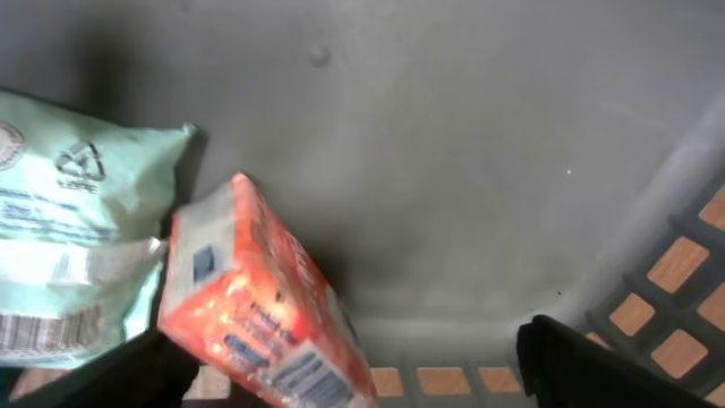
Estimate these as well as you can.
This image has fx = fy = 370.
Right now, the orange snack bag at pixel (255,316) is 1 inch from the gripper tips.
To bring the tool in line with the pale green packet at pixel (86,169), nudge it left.
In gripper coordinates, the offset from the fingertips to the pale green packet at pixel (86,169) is 6.5 cm to the left, 4.2 cm up and 1.1 cm forward.
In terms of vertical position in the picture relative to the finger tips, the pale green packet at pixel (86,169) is further up.
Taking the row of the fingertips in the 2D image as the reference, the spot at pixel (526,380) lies below it.
